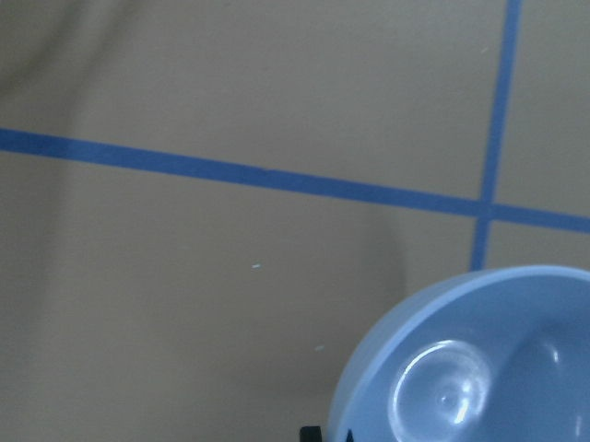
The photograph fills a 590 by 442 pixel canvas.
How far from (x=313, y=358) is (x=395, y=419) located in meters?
0.057

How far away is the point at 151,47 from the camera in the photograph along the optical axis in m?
0.206

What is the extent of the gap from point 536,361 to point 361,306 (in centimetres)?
8.7

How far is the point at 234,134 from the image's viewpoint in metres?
0.218

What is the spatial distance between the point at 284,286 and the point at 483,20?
7.56 inches

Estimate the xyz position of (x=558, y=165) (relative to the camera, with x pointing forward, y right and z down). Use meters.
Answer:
(0.266, 0.164, -0.036)

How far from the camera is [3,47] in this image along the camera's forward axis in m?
0.191

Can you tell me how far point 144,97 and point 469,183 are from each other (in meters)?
0.185

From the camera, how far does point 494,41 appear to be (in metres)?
0.251

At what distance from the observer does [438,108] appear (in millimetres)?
244

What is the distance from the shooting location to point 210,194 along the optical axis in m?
0.216

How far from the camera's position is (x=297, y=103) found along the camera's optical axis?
0.737 ft

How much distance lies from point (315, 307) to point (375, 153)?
0.298ft

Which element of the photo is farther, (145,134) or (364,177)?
(364,177)

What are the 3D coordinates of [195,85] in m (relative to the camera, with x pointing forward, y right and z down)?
(0.212, -0.049, -0.068)

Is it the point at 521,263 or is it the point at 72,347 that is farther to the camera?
the point at 521,263

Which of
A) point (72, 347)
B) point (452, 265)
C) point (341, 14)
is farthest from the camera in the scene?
point (452, 265)

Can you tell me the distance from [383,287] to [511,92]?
0.140 meters

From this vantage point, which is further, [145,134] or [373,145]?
[373,145]

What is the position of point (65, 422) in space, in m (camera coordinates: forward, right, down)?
(0.205, -0.110, 0.096)

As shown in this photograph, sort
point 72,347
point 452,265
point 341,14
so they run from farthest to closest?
point 452,265 → point 341,14 → point 72,347

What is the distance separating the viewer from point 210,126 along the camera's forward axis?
215mm

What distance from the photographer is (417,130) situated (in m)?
0.242
